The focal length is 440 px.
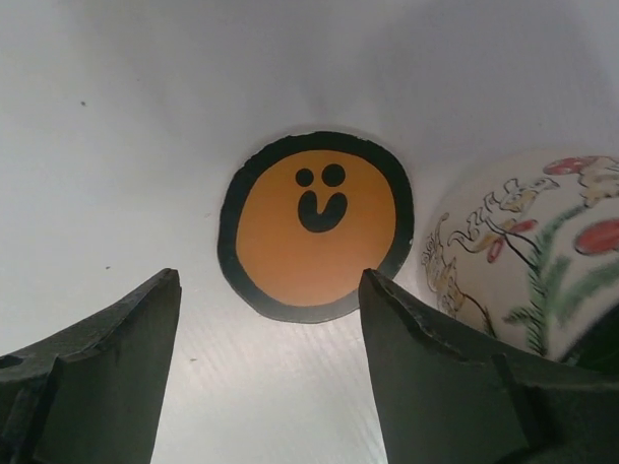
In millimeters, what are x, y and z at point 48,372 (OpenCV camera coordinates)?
(-40, 21, 64)

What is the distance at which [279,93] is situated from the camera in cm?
17.8

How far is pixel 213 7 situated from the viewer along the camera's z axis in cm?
17.0

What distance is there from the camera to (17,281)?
8.20 inches

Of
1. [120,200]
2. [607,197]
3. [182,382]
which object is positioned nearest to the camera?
[607,197]

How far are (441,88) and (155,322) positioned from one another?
0.451 ft

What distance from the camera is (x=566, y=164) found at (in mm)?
141

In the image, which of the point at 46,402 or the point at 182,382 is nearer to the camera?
the point at 46,402

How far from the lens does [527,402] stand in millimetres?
55

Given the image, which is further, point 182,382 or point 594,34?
point 182,382

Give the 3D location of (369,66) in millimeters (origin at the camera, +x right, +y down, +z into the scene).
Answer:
(23, -65, 174)

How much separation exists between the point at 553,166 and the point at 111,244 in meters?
0.18

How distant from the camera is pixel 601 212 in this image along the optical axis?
105 millimetres

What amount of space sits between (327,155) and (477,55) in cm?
6.8

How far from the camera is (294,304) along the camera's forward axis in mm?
205

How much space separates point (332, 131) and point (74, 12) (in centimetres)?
11.8

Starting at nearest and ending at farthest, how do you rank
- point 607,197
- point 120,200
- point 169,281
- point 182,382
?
1. point 607,197
2. point 169,281
3. point 120,200
4. point 182,382

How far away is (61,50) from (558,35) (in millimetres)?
198

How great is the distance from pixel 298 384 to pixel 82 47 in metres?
0.18

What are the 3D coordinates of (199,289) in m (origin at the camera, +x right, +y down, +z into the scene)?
(-0.052, 0.027, 0.205)

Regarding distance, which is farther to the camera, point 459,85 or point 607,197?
point 459,85

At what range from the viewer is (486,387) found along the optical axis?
0.213ft

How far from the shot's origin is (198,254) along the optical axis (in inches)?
7.87
